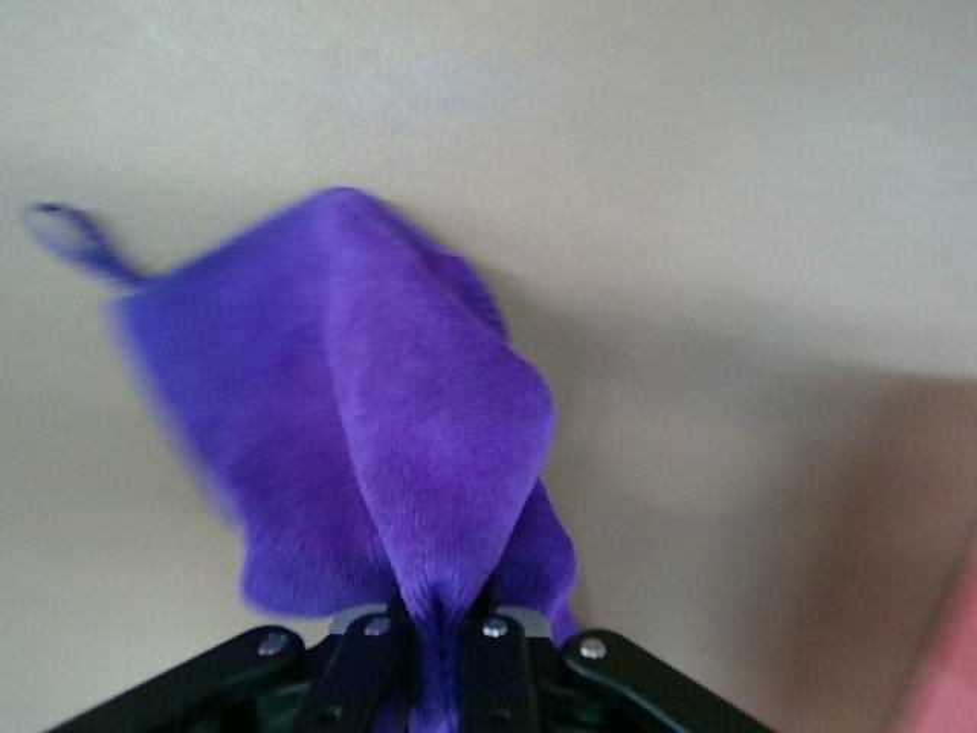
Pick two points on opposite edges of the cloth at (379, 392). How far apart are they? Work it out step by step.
Real size ≈ 10.4 cm
Opposite edges: (220, 484), (503, 322)
Size in pixels = √((503 - 220)² + (484 - 322)²) = 326 px
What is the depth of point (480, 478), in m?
0.137
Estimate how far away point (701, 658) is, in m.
0.244
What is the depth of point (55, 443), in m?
0.218
